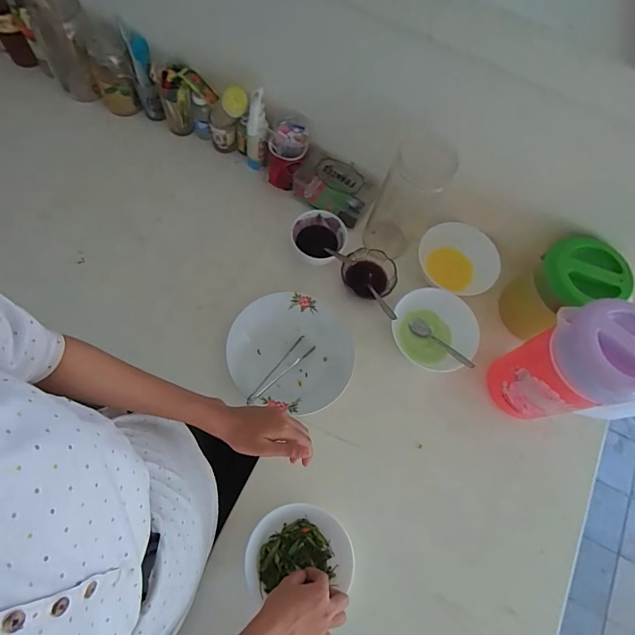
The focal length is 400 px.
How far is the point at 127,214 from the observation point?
2.453 feet

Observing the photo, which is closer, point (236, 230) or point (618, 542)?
point (236, 230)

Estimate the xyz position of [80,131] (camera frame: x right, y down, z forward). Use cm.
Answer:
(-47.3, -36.5, 80.9)

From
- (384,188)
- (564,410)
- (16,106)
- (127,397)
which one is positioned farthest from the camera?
(16,106)

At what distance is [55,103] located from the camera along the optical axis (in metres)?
0.82

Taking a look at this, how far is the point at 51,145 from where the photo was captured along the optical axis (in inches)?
31.98

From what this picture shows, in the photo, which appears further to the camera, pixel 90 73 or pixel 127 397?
pixel 90 73

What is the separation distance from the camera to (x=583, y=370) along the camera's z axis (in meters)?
0.53

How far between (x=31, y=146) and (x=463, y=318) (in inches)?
35.32

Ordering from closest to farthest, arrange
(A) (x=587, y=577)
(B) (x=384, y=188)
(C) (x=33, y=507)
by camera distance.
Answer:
(C) (x=33, y=507), (B) (x=384, y=188), (A) (x=587, y=577)

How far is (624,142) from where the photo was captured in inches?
24.05

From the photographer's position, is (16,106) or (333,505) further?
(16,106)

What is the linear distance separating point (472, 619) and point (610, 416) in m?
0.35

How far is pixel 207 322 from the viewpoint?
0.67m

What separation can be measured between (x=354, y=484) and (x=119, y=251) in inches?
22.44

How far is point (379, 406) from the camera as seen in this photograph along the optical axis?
2.155 ft

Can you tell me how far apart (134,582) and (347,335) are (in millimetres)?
475

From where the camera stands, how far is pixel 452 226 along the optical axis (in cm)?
75.6

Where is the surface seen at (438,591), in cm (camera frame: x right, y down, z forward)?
(17.3, 39.7, 56.3)

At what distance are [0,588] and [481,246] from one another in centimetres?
75.8

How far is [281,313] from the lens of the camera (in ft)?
2.24

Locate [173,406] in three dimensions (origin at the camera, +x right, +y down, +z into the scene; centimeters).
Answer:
(-16.2, 10.1, 43.7)

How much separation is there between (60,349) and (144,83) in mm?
576
